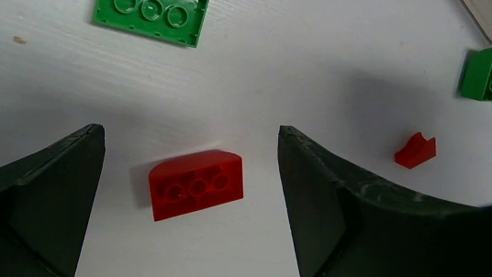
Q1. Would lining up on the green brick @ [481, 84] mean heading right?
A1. yes

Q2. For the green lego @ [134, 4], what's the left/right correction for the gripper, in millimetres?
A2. 35 millimetres left to line up with the green lego @ [134, 4].

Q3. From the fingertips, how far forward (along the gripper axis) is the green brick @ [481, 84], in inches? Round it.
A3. Something like 5 inches.

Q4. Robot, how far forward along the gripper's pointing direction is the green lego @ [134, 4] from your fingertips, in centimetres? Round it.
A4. 9 centimetres more.

